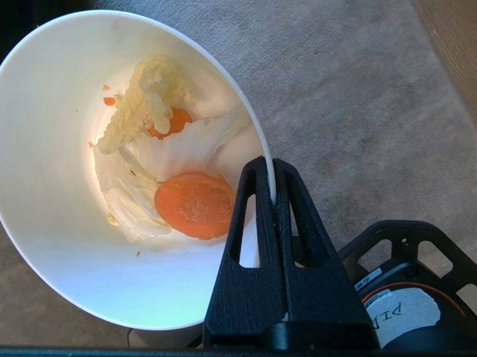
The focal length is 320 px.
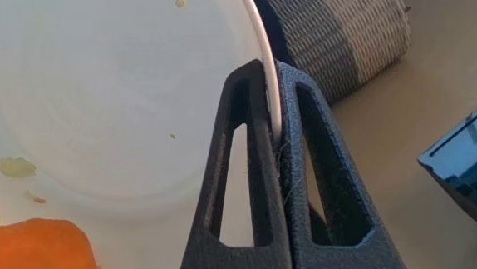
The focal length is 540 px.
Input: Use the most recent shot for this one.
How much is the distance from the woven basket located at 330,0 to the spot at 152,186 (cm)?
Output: 95.0
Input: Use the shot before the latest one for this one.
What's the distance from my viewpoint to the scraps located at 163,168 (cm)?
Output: 15.9
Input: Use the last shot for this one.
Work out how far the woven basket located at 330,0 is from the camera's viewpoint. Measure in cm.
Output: 105.1
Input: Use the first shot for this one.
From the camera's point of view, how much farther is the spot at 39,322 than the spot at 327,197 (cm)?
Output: 16.5
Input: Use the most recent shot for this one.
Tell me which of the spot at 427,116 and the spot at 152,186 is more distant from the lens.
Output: spot at 427,116
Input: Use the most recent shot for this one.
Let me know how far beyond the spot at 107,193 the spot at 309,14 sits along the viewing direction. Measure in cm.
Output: 88.2
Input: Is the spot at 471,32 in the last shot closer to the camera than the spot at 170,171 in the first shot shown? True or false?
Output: false
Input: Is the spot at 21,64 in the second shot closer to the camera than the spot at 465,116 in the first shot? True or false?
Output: true
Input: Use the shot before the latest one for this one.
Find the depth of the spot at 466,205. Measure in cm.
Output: 73.1
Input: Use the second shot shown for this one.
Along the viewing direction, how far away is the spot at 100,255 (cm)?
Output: 15.8
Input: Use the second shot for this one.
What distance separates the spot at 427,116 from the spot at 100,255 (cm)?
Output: 100.6
